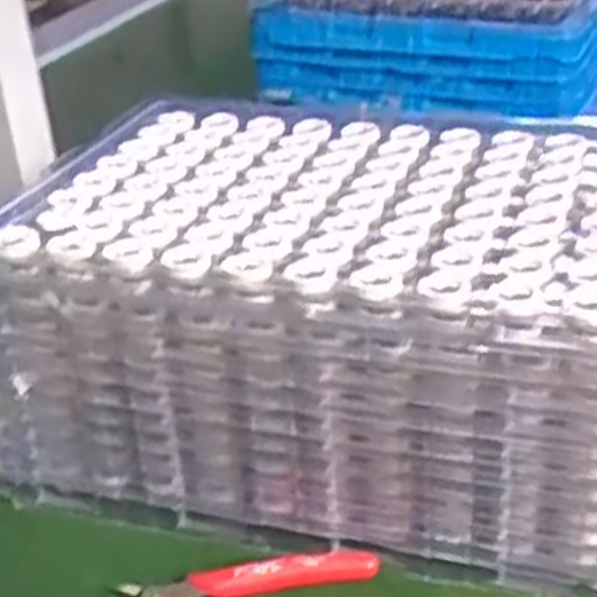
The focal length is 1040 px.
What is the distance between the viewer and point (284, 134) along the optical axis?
66.3cm

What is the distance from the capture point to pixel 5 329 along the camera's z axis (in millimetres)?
513

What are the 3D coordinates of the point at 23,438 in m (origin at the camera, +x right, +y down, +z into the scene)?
(-0.146, 0.075, 0.547)

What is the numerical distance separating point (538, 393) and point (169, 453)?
191 mm

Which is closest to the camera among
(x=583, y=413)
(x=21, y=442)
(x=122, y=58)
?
(x=583, y=413)

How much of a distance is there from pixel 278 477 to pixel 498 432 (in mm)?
116

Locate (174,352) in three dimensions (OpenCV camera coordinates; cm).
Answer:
(-5.9, 2.6, 49.5)

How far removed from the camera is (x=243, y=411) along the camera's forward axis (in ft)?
1.618

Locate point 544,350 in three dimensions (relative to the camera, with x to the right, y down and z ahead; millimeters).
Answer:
(102, 22, 429)

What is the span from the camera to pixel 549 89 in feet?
2.606

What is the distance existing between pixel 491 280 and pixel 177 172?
0.220 m

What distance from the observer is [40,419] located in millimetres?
540

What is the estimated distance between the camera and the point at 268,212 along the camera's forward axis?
549 mm

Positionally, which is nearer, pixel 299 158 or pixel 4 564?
pixel 4 564

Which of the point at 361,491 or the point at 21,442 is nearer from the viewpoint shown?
the point at 361,491

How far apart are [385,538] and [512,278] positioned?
14.0cm

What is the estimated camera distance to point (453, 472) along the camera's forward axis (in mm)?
468

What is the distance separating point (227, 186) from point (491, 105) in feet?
1.001

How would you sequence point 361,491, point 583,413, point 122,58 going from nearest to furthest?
point 583,413 → point 361,491 → point 122,58

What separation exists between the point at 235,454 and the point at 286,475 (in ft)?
0.092

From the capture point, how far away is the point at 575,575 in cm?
47.4

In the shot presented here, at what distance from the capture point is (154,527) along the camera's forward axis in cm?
53.6

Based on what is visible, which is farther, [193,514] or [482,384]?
[193,514]
